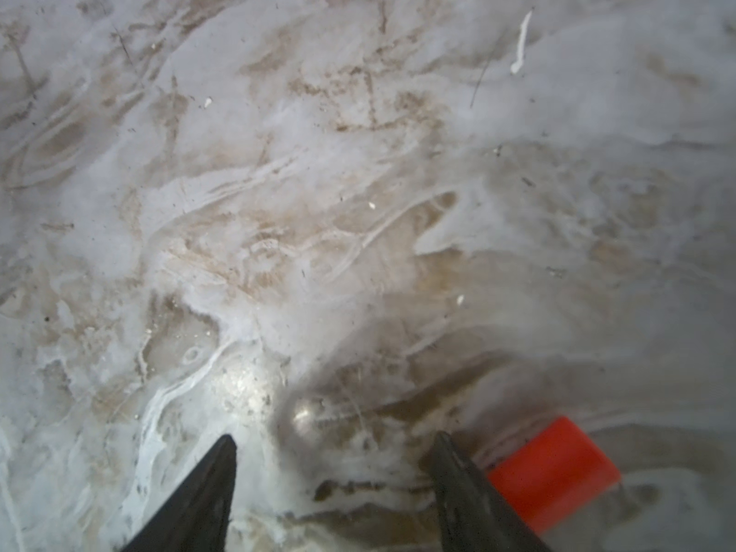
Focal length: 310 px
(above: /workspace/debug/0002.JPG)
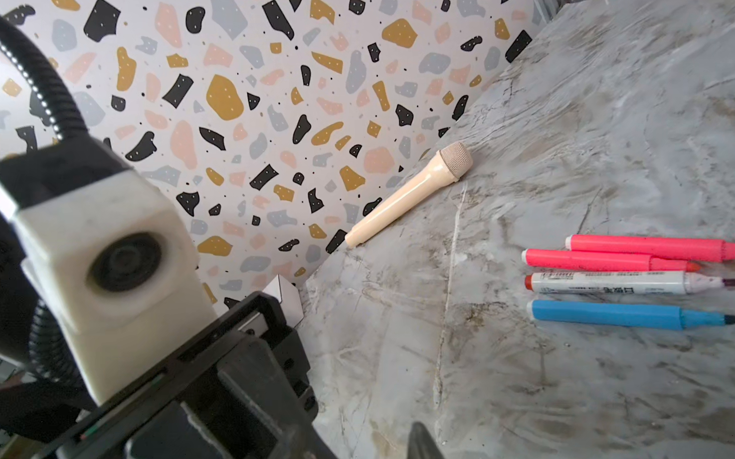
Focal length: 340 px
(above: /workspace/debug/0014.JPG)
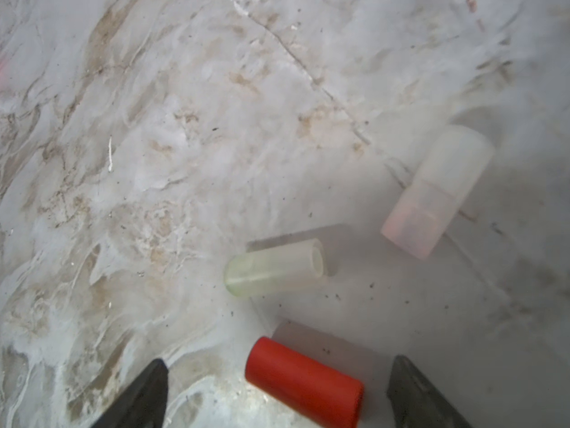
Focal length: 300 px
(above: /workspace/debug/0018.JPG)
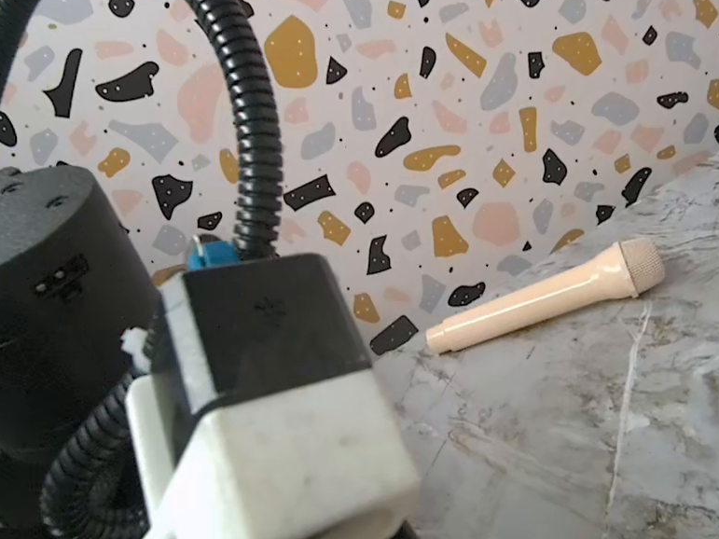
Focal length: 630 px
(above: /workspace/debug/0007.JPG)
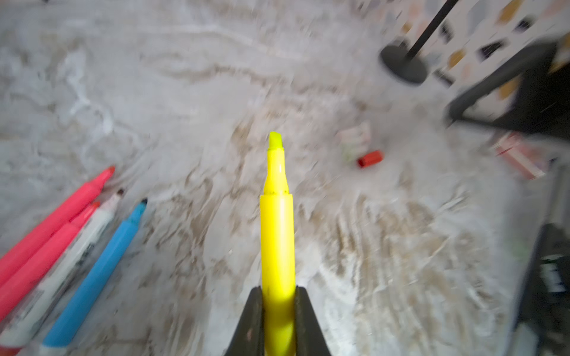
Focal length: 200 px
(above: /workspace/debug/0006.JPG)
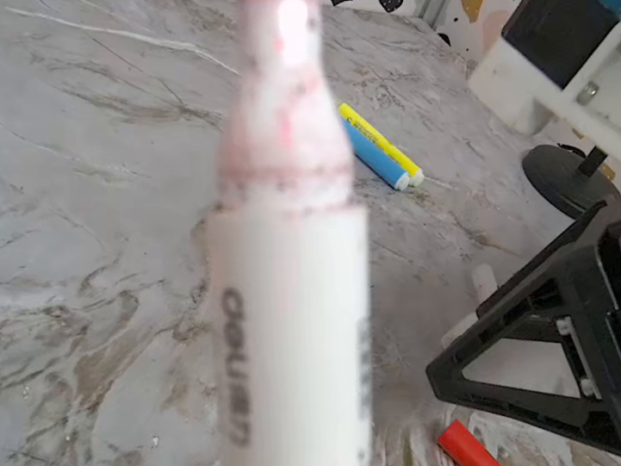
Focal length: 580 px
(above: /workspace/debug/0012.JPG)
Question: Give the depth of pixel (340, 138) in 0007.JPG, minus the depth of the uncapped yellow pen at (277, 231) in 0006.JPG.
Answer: 59.2 cm

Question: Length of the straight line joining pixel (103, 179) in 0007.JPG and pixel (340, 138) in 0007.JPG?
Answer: around 23.9 cm

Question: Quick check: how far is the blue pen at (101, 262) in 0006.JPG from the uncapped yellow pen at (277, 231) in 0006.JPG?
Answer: around 17.7 cm

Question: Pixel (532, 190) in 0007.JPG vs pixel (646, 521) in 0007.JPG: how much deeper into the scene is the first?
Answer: around 34.2 cm

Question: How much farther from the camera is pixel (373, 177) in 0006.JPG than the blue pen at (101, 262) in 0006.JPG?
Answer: around 13.0 cm

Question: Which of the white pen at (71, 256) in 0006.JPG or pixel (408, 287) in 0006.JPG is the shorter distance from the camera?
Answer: the white pen at (71, 256) in 0006.JPG

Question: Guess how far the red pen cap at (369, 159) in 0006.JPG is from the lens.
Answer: around 29.4 cm

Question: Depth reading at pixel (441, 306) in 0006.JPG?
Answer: around 23.9 cm

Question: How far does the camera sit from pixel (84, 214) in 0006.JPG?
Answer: around 18.1 cm

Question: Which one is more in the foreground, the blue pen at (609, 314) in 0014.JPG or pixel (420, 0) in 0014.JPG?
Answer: the blue pen at (609, 314) in 0014.JPG

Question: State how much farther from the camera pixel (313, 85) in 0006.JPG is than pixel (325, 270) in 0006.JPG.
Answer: around 13.1 cm

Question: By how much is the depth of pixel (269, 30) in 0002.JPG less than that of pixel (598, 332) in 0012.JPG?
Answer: 6.9 cm

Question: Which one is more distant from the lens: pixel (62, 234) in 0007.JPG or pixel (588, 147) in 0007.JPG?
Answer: pixel (588, 147) in 0007.JPG

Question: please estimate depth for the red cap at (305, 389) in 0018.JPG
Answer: around 9.9 cm

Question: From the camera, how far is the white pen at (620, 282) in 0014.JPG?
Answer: around 25.6 cm

